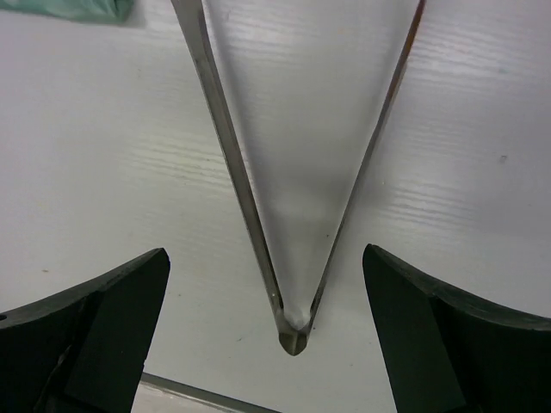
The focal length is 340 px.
(1) Give me the depth of pixel <449, 110>. Tell me briefly.
Solution: 17.9 cm or so.
(2) what depth is pixel <251, 270> at
Tell me briefly.
Solution: 23.9 cm from the camera.
(3) How long would a straight line from pixel <453, 177> to pixel <13, 194> be? Tell me briefly.
Solution: Around 30.6 cm.
(4) Please determine how far apart pixel <107, 401> and pixel <34, 32> are. Tell me briefly.
Solution: Around 22.2 cm.
(5) Pixel <278, 358> nearer to the lens than pixel <107, 401>?
Solution: no
(6) Can you tell if pixel <453, 177> is closer to the camera than pixel <13, 194>?
Solution: yes
(7) Now find how far pixel <278, 358> is from pixel <449, 110>. Tell me briefly.
Solution: Just about 20.8 cm.
